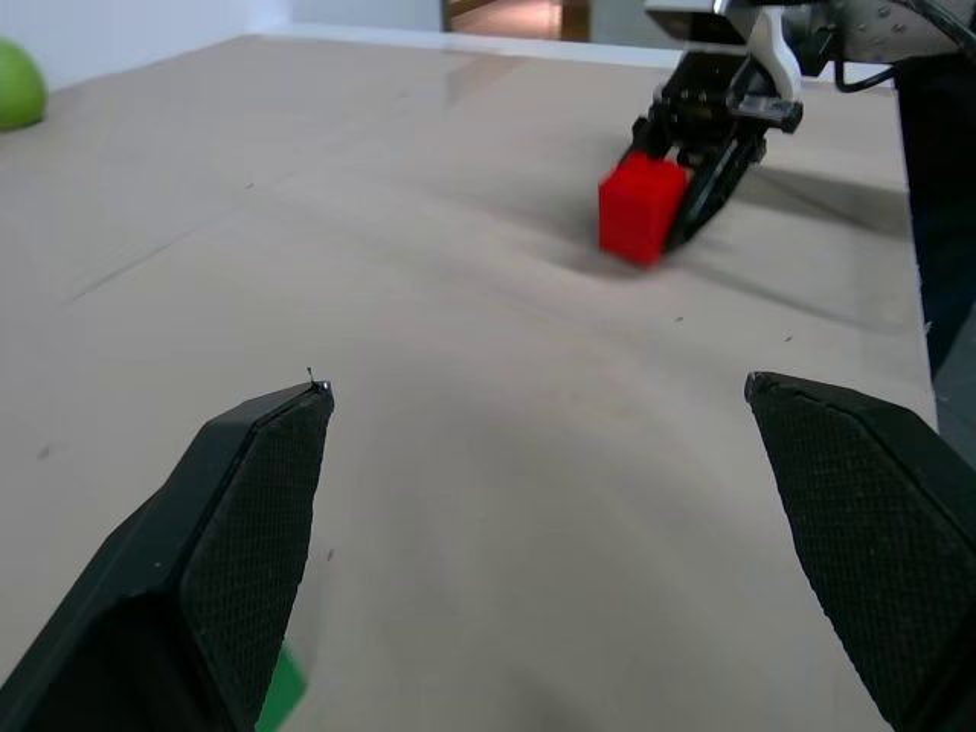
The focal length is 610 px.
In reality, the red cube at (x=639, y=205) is 4 cm wide.
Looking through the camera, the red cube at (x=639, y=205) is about 29 cm away.
